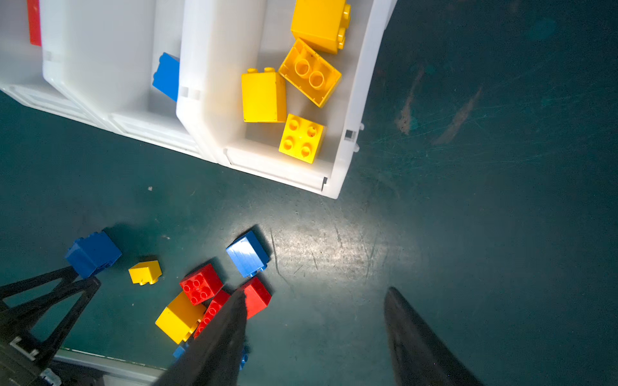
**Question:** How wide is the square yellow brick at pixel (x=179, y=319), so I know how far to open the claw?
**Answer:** 42 mm or so.

